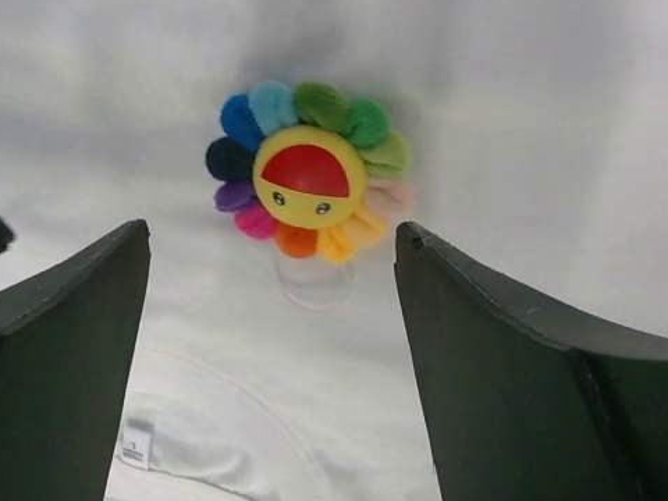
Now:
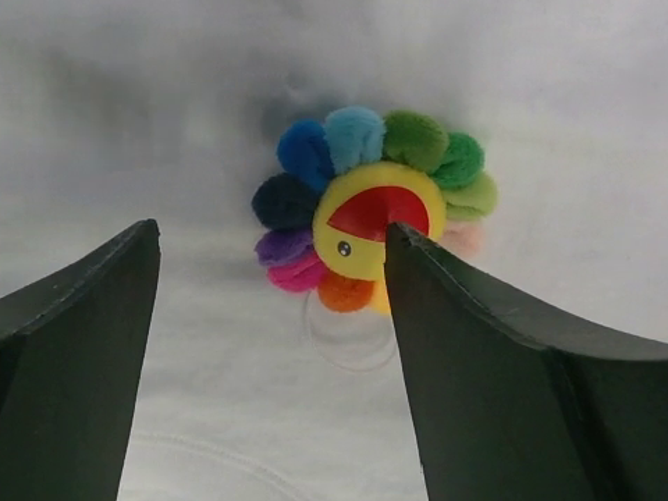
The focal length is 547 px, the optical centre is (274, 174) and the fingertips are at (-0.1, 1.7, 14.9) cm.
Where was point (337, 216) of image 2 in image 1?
[267, 170]
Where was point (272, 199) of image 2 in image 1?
[218, 157]
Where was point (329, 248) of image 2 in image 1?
[267, 198]
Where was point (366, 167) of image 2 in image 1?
[286, 130]
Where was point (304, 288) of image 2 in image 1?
[263, 236]
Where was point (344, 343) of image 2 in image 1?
[305, 286]
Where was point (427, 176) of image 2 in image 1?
[341, 136]
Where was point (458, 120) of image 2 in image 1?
[371, 88]
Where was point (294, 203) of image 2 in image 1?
[235, 161]
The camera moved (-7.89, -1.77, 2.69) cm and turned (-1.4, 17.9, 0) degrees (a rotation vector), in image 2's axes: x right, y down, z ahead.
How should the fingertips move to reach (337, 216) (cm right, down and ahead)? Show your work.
Match in image 1: (267, 170)
Lens distortion: small
Without the rotation = (267, 170) rotated by (1.4, -17.9, 0) degrees = (90, 156)
Disparity in x = 90 - 337 = -247 px
Pixels from centre = 90 - 274 = -184 px
Depth = (focal length * move right - pixels from centre * move ahead) / disparity = (547 * (-7.89) - (-184) * 2.69) / (-247) = (-4315.83 - (-494.96)) / (-247) = -3820.87 / (-247) = 15.5 cm
Right of the camera = (x - centre x) * depth / focal length = (337 - 274) * 15.5 / 547 = 1.8 cm
Down from the camera = (y - centre y) * depth / focal length = (216 - 174) * 15.5 / 547 = 1.2 cm
Offset = (right, down, depth) - fingertips = (1.8, 1.2, 15.5) - (-0.1, 1.7, 14.9) = (1.9, -0.5, 0.6) cm
Is that point where the fingertips would close? maybe
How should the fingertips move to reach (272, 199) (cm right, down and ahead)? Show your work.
Match in image 1: (218, 157)
Lens distortion: small
Without the rotation = (218, 157) rotated by (1.4, -17.9, 0) degrees = (33, 141)
Disparity in x = 33 - 272 = -239 px
Pixels from centre = 33 - 274 = -241 px
Depth = (focal length * move right - pixels from centre * move ahead) / disparity = (547 * (-7.89) - (-241) * 2.69) / (-239) = (-4315.83 - (-648.29)) / (-239) = -3667.54 / (-239) = 15.3 cm
Right of the camera = (x - centre x) * depth / focal length = (272 - 274) * 15.3 / 547 = -0.1 cm
Down from the camera = (y - centre y) * depth / focal length = (199 - 174) * 15.3 / 547 = 0.7 cm
Offset = (right, down, depth) - fingertips = (-0.1, 0.7, 15.3) - (-0.1, 1.7, 14.9) = (0.0, -1.0, 0.4) cm
Is that point where the fingertips would close? maybe
